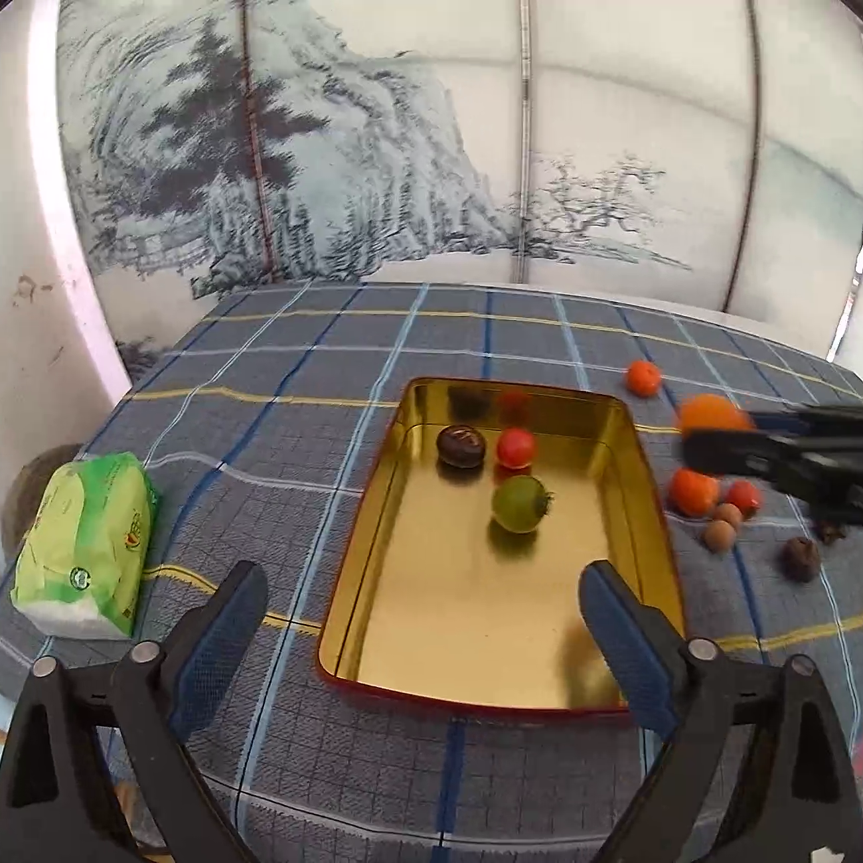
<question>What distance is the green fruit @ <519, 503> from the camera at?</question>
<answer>Approx. 0.247 meters</answer>
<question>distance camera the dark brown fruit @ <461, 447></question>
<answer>Approx. 0.301 meters</answer>
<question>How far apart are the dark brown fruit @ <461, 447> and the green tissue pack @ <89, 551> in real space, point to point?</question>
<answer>Approx. 0.274 meters</answer>
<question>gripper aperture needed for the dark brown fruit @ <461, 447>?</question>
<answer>Approx. 0.037 meters</answer>
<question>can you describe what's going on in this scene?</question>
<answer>a shiny gold tray holds a few small round items that look like fruit, including a green one, a red one and a dark brown one. more orange, red and brown items sit to its right, where a dark gripper seems to be holding an orange one. there's a green plastic pack on the left and a landscape painting on the panels behind.</answer>
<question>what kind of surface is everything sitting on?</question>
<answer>it's all on a grey plaid cloth with blue, white and yellow lines.</answer>
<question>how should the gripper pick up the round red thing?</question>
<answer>gently, around its sides, without squeezing hard</answer>
